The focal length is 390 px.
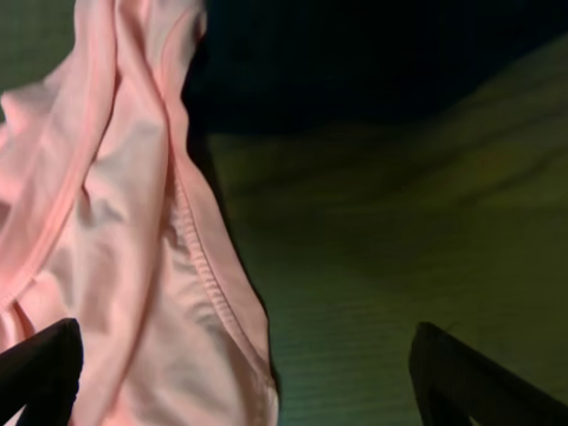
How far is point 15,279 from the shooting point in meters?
0.172

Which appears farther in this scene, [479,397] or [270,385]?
[270,385]

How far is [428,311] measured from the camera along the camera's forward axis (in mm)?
194

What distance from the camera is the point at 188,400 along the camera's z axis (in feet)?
0.601

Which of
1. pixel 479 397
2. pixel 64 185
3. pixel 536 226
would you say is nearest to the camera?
pixel 479 397

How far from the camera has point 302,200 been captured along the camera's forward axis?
7.75 inches

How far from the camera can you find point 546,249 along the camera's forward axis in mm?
201

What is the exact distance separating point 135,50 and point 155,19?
0.058 feet

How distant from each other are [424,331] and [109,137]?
0.164m

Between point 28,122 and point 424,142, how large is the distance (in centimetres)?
19.8

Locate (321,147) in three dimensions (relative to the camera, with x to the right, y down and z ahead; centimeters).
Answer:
(1.9, -3.4, 20.0)

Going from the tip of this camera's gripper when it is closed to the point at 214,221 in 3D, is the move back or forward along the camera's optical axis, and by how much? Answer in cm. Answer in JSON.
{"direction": "forward", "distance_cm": 9.6}

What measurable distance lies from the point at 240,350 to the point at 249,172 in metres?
0.089

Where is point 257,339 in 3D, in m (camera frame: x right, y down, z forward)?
(-0.013, 0.062, 0.188)

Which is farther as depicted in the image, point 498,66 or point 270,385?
point 498,66

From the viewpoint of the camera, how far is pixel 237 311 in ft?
0.617

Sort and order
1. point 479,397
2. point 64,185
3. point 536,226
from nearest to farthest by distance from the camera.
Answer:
1. point 479,397
2. point 64,185
3. point 536,226

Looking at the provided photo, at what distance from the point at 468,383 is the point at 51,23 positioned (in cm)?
24.7

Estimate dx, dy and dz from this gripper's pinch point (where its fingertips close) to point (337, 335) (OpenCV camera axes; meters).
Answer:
(0.035, 0.025, 0.096)

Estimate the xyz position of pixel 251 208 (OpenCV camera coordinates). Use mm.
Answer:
(-17, -2, 195)

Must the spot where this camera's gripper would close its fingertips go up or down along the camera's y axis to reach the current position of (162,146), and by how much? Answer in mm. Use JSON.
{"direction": "up", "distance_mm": 66}

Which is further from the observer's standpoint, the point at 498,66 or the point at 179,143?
the point at 498,66

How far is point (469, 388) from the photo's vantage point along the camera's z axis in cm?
7.5

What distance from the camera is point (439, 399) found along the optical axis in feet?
0.286

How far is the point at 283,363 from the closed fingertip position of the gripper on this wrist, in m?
0.102

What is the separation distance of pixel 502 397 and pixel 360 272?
0.128 meters

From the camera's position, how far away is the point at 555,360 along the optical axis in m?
0.195
